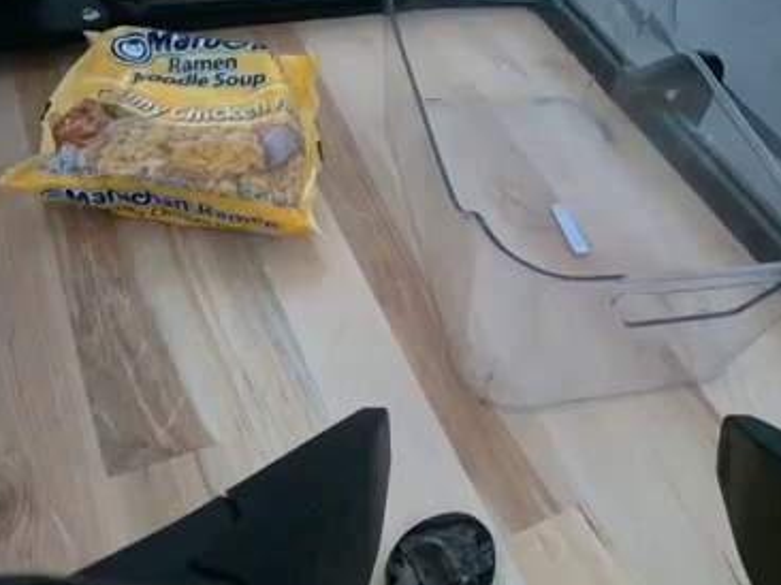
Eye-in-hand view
the black spoon depth estimate (inches):
10.4
the yellow ramen packet width (inches):
5.0
